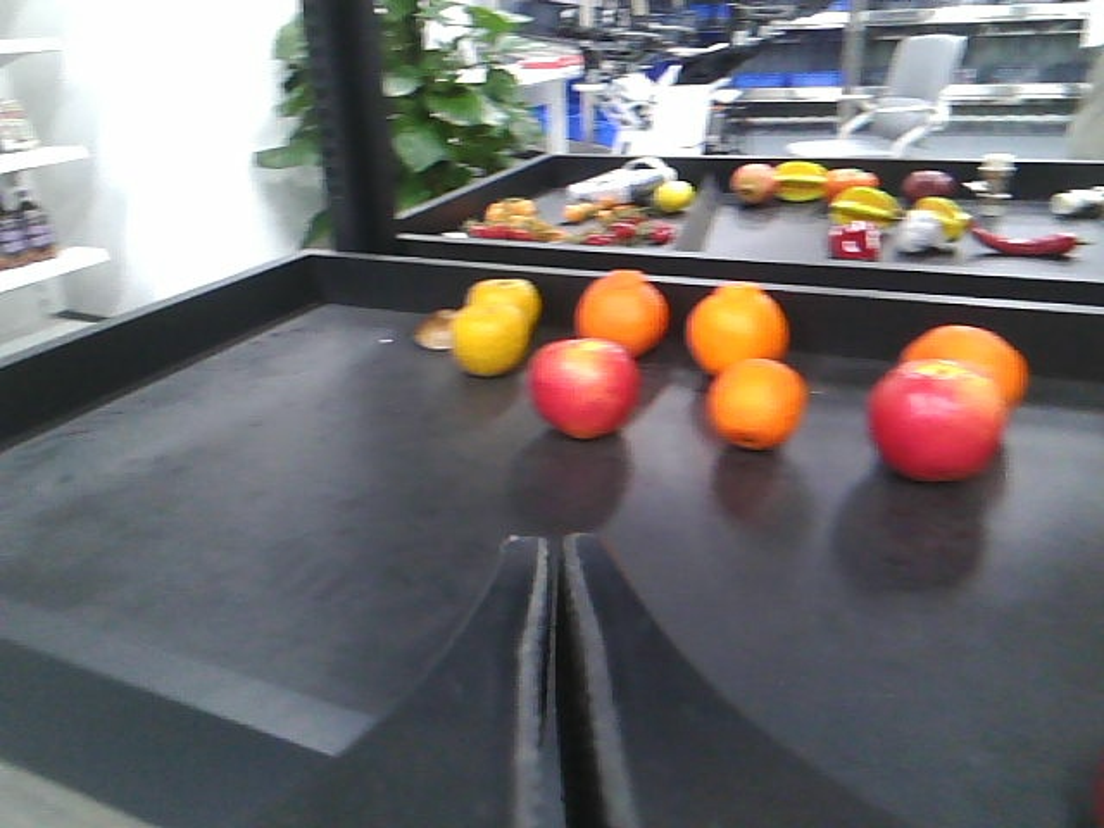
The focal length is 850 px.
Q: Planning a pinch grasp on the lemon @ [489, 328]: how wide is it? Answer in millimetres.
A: Roughly 80mm
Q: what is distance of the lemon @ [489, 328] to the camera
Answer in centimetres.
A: Roughly 88.6cm
